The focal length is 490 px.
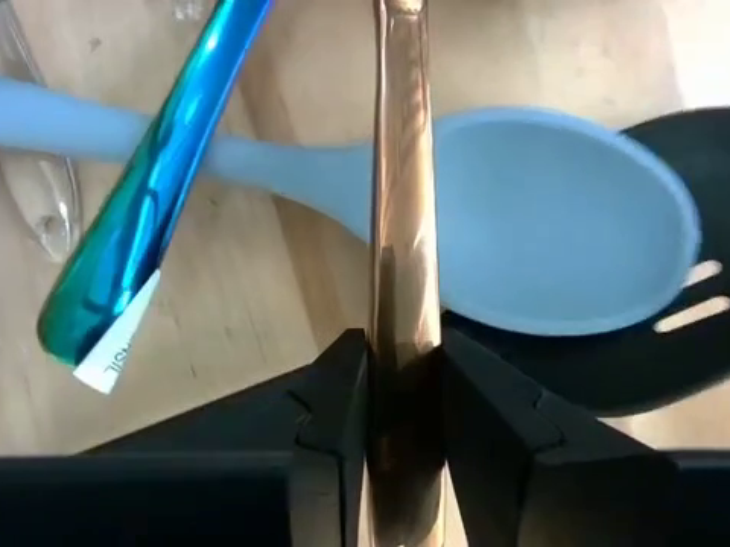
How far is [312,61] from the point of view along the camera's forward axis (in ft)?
0.470

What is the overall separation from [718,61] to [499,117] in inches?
3.69

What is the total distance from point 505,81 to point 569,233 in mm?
54

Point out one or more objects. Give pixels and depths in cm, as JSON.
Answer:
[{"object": "thin copper-coloured stick", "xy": [400, 166], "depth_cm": 9.5}]

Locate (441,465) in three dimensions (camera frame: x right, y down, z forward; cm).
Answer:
(1.4, 3.6, 9.1)

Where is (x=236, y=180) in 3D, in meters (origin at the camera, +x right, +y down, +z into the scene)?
(-0.036, -0.026, 0.140)

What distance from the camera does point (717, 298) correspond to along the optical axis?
12.6 centimetres

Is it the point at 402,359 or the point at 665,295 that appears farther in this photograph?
the point at 665,295

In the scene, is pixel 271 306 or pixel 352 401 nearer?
pixel 352 401

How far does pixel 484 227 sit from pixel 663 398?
0.058 metres

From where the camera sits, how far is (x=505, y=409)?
68mm

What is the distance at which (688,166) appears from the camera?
0.134 m

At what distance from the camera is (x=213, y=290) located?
14.3 cm

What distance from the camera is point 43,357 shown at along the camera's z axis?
139 millimetres

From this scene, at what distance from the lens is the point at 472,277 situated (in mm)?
128

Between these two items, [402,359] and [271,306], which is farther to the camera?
[271,306]

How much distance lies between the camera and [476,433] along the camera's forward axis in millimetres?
76

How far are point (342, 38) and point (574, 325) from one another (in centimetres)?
10.3
